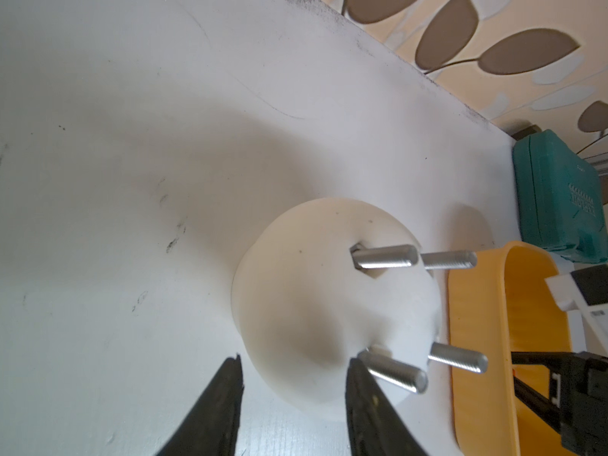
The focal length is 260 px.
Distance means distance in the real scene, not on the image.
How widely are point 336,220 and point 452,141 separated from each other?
35.1 centimetres

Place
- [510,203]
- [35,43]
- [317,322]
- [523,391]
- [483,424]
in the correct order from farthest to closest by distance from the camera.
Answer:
[510,203] → [523,391] → [483,424] → [35,43] → [317,322]

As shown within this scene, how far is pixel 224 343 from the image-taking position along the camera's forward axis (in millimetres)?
179

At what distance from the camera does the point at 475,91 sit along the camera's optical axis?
425mm

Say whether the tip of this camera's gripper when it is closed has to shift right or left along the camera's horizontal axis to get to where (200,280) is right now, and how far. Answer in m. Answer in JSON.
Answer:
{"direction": "left", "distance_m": 0.070}

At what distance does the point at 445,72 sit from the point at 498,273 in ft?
0.962

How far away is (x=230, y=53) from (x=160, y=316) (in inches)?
8.00

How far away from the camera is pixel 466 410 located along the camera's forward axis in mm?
279

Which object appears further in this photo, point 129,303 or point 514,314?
point 514,314

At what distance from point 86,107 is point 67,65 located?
2.6 centimetres

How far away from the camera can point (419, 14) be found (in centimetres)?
31.7

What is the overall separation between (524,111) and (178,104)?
22.63 inches

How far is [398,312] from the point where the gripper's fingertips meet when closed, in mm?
48

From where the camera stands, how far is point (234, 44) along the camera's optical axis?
0.718ft

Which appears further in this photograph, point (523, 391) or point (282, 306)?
point (523, 391)

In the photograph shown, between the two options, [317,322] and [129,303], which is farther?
[129,303]

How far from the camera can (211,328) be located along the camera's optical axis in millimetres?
176

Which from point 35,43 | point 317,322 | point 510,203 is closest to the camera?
point 317,322

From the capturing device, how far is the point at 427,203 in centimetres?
33.1

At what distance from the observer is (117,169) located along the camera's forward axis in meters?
0.160

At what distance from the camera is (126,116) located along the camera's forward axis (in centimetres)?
16.7

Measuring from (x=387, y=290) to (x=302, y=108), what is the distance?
19.6 cm

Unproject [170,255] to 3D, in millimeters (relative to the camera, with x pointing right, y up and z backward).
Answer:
(-91, -17, -169)

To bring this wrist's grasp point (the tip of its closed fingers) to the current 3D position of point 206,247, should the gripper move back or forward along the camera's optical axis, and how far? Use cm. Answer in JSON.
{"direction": "forward", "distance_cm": 8.7}

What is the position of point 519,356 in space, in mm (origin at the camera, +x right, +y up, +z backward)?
(246, -138, -302)

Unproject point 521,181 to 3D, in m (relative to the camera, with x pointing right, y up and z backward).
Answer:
(0.383, 0.077, -0.463)

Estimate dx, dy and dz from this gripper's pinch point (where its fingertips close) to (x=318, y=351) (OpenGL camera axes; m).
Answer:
(0.009, 0.004, -0.007)
